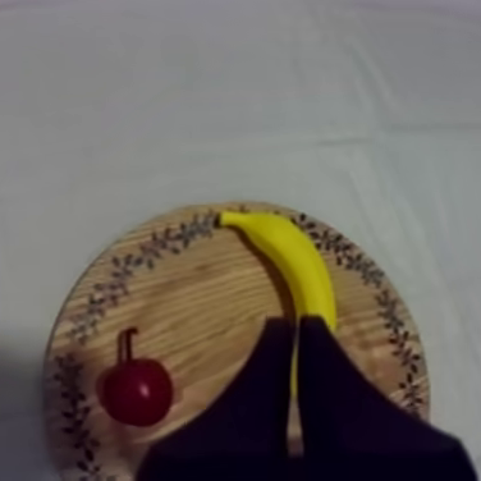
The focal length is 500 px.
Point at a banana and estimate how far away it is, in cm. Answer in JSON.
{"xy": [271, 230], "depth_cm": 39.7}
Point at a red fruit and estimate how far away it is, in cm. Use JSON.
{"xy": [137, 392], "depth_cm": 31.4}
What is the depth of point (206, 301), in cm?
39.5
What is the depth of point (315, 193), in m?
0.47
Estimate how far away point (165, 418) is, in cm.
35.3
